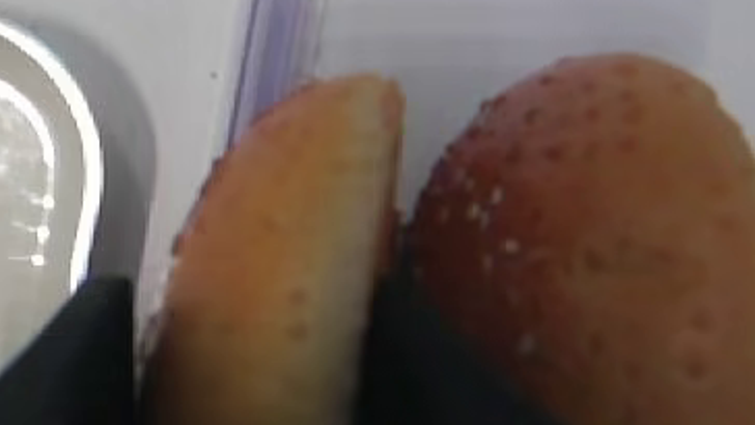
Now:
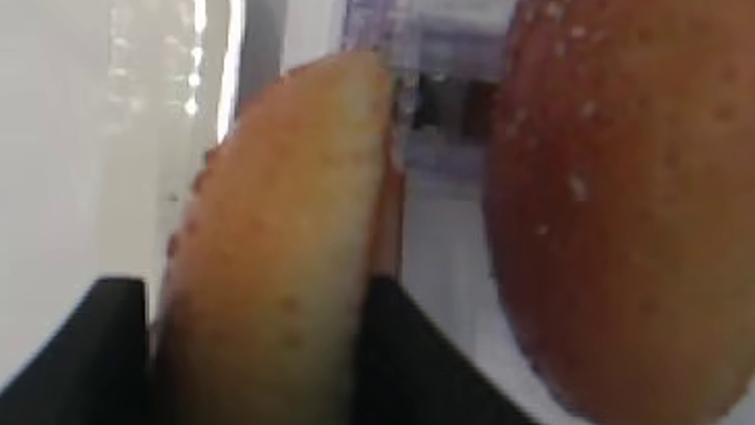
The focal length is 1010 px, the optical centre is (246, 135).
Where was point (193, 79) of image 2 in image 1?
[43, 257]
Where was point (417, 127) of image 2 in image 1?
hidden
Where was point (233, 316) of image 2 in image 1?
moved
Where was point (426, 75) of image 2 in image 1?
hidden
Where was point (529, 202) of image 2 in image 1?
out of view
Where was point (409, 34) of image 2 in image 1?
hidden
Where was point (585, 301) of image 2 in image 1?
out of view
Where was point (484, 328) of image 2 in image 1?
out of view
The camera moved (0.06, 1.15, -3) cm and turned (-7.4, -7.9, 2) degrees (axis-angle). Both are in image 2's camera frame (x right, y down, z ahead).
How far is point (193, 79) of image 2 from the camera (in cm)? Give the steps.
Match in image 1: (43, 257)
Lens distortion: small
Without the rotation = (43, 257) rotated by (7.4, 7.9, -2) degrees = (188, 129)
Disparity in y = 129 - 79 = 50 px
Pixels from centre = 129 - 135 = -6 px
Depth = (focal length × move down - pixels from centre × move ahead) / disparity = (1010 × 1.15 - (-6) × (-3)) / 50 = (1161.5 - 18) / 50 = 1143.5 / 50 = 22.9 cm
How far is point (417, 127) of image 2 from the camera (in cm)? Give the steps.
Match in image 1: hidden, so can't triangulate
Depth by eye ≈ 22.8 cm
